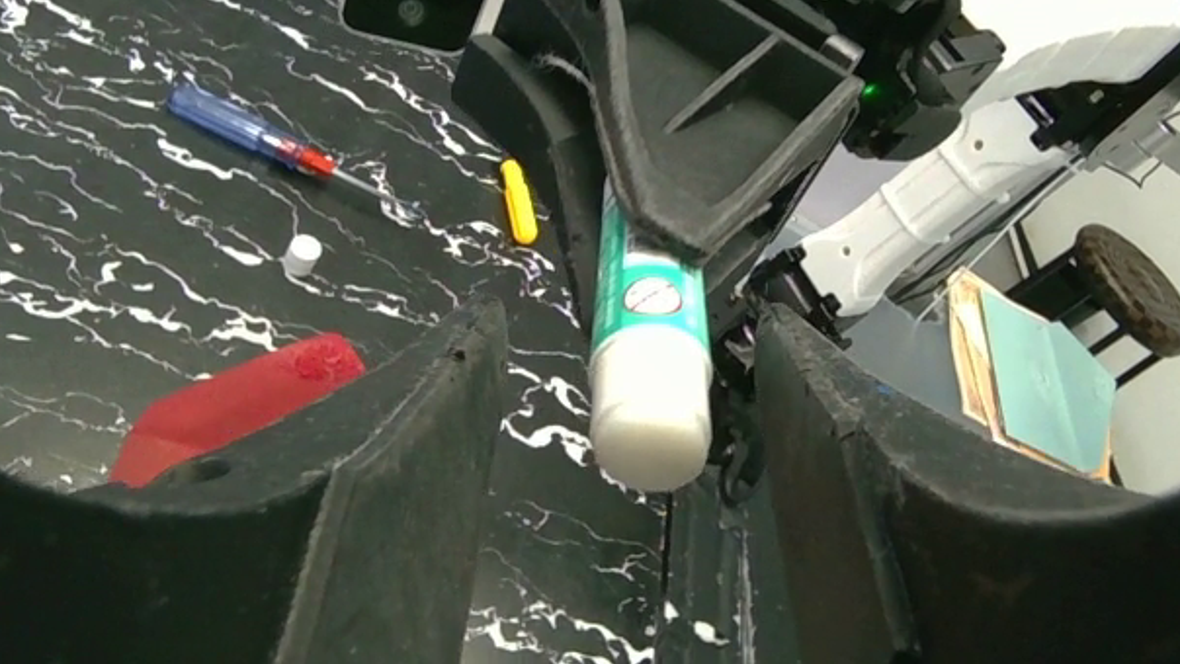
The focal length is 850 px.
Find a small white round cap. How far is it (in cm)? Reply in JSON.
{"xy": [299, 256], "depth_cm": 56.0}
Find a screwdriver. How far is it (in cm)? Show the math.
Position in the image: (196, 106)
Edges: (172, 94), (384, 193)
Apparent size = sqrt((384 - 172)^2 + (193 - 94)^2) = 234 px
True size: about 16.2 cm
Depth = focal length * true size / apparent size = 850 * 16.2 / 234 = 58.8 cm
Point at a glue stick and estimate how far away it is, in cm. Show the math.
Position in the image: (651, 350)
Edges: (593, 338), (708, 342)
Apparent size = sqrt((708 - 593)^2 + (342 - 338)^2) = 115 px
True size: about 1.8 cm
Depth = focal length * true size / apparent size = 850 * 1.8 / 115 = 13.3 cm
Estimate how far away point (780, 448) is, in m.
0.111
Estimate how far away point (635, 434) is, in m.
0.118
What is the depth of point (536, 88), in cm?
22.4
